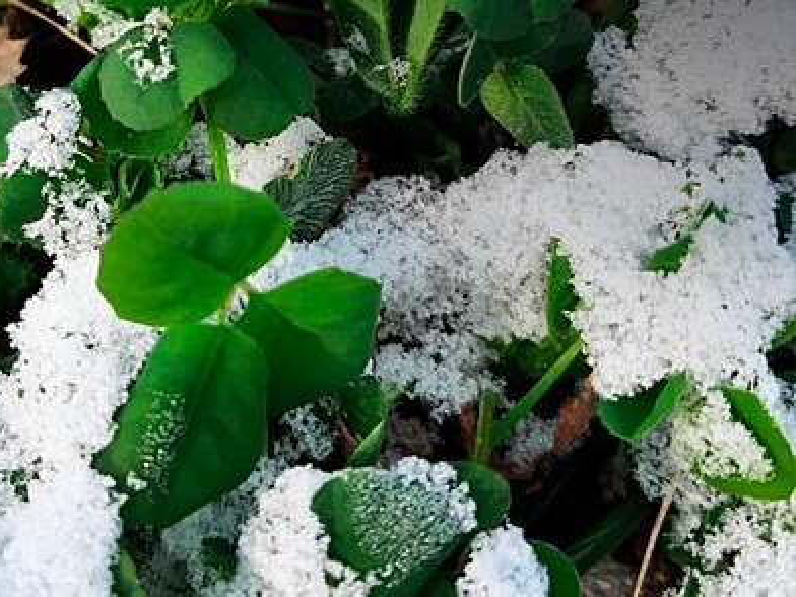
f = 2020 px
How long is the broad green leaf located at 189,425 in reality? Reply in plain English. It measures roughly 0.8 inches.
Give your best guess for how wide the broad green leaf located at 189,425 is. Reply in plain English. Roughly 0.5 inches.
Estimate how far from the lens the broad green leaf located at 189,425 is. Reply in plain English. The camera is 7.7 inches from the broad green leaf located at 189,425.
